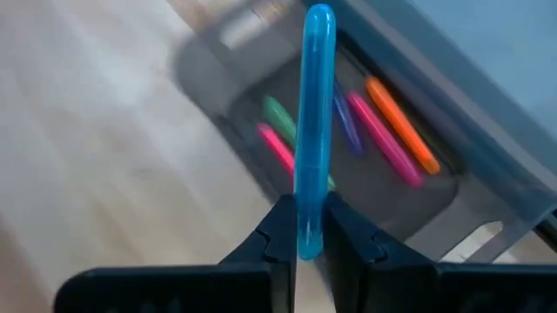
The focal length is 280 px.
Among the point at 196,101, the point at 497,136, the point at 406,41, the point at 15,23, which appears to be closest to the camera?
the point at 497,136

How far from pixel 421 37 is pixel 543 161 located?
0.407 ft

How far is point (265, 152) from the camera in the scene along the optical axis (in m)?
0.229

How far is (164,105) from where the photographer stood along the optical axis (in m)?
0.247

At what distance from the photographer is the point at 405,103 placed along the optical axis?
221 millimetres

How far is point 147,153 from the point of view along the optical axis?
23.9cm

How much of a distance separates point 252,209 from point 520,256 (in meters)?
0.198

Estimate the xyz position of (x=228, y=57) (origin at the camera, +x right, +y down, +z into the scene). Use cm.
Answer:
(-5.0, -9.0, 25.3)

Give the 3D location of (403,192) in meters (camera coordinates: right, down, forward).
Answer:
(0.091, 0.027, 0.213)

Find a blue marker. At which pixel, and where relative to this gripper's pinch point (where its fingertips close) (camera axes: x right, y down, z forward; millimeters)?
(312, 103), offset (-1, -36, -15)

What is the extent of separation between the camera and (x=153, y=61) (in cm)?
25.8

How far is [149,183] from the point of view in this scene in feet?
0.764

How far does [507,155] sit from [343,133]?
11.3cm

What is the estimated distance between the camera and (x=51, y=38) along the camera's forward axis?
272mm

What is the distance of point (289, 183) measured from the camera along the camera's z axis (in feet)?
0.725

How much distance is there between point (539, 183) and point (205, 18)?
300 mm

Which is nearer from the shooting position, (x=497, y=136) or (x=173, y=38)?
(x=497, y=136)

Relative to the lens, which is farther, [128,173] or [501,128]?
[128,173]
